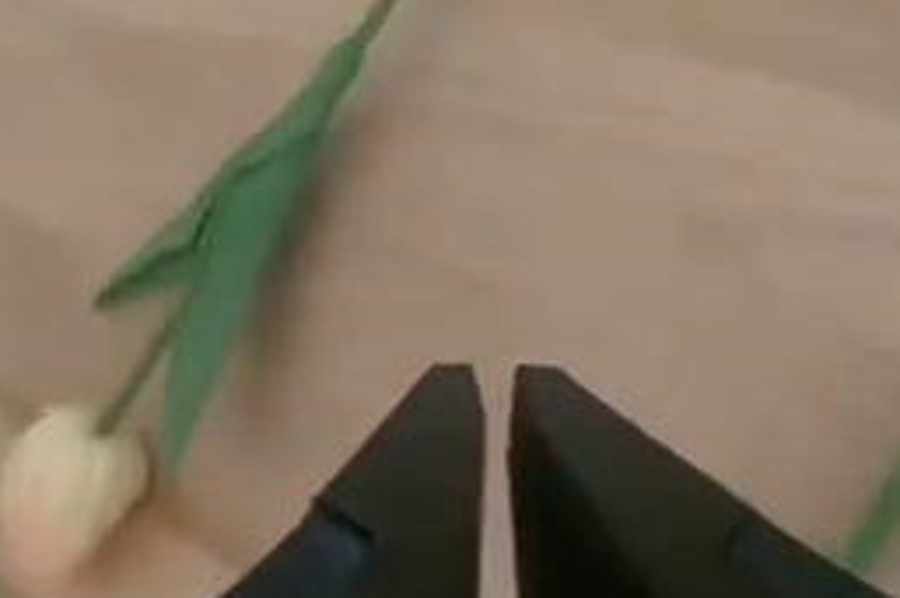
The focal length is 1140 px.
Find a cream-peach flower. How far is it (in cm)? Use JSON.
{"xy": [71, 491], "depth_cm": 27.8}
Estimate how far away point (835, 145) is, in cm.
22.5
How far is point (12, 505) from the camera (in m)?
0.28
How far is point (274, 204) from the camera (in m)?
0.27
